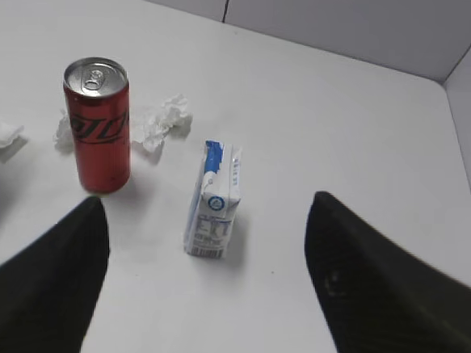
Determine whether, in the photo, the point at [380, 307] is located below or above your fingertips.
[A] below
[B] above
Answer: A
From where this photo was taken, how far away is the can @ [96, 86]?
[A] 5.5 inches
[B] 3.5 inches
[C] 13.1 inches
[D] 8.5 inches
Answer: C
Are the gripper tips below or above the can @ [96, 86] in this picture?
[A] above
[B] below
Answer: B
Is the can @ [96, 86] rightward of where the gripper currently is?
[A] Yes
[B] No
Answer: B
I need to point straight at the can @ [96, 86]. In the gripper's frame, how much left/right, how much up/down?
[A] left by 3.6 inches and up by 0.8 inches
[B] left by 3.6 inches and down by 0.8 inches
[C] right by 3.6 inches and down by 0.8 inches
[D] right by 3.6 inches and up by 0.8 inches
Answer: B
